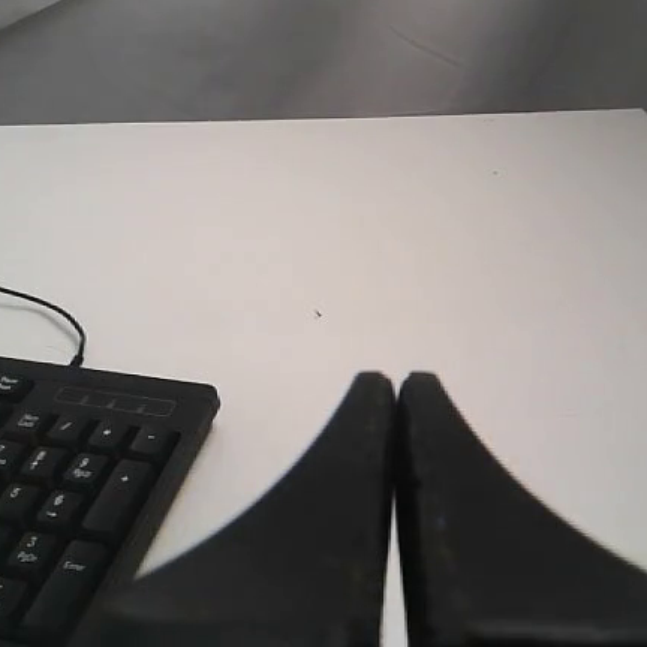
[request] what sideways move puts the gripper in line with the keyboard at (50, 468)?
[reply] left 0.143 m
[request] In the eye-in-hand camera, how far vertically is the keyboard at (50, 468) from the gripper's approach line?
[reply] down 0.121 m
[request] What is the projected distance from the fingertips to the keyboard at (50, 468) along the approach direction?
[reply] approx. 0.167 m
